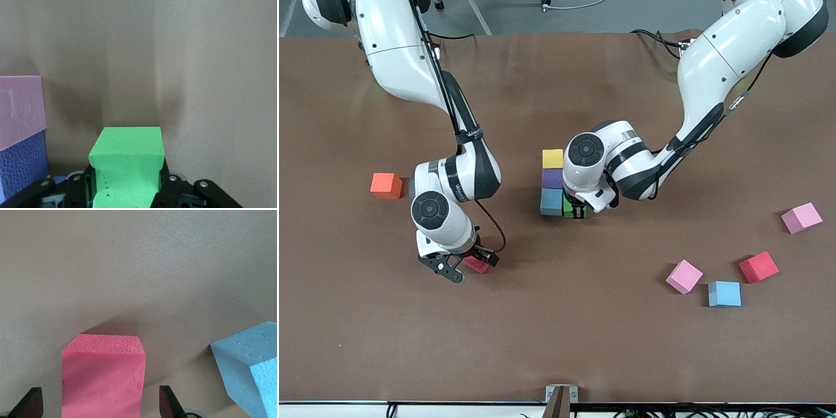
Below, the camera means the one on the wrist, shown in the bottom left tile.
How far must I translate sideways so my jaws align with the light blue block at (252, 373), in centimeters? right 10.9 centimeters
